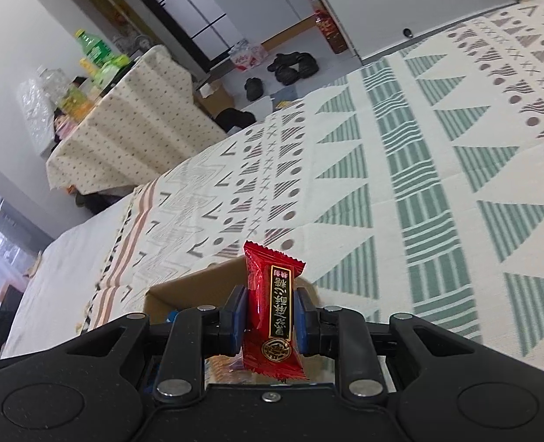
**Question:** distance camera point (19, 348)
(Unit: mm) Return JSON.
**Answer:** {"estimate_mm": 789}

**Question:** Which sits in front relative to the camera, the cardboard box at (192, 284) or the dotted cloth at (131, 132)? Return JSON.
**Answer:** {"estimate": "cardboard box"}

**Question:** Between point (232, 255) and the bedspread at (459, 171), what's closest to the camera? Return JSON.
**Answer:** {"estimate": "bedspread at (459, 171)"}

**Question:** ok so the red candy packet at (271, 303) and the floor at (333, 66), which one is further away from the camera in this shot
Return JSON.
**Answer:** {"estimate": "floor"}

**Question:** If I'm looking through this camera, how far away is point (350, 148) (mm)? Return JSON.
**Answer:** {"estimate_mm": 432}

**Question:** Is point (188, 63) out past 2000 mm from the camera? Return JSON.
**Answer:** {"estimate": true}

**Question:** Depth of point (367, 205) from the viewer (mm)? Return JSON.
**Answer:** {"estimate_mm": 349}

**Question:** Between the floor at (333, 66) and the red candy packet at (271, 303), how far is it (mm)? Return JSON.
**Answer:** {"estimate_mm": 1767}

